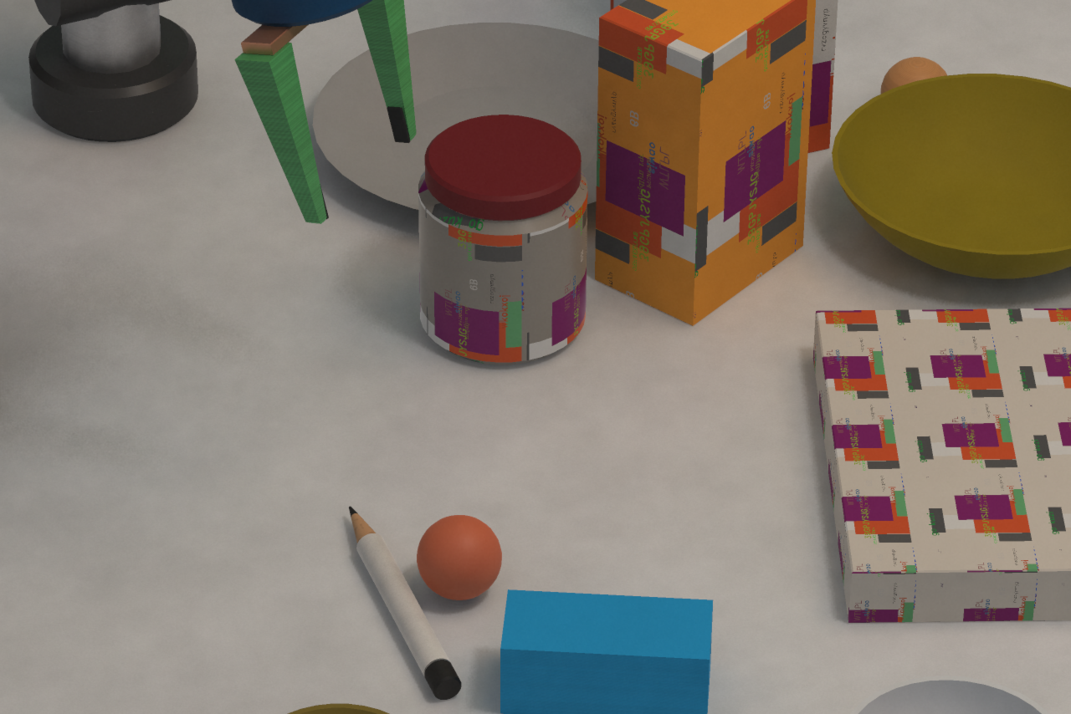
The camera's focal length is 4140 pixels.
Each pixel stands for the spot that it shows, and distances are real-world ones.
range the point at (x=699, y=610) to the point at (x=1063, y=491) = 21 cm
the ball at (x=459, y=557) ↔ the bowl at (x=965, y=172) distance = 46 cm
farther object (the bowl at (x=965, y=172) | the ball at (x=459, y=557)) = the bowl
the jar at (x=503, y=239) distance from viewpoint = 208 cm
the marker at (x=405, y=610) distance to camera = 195 cm
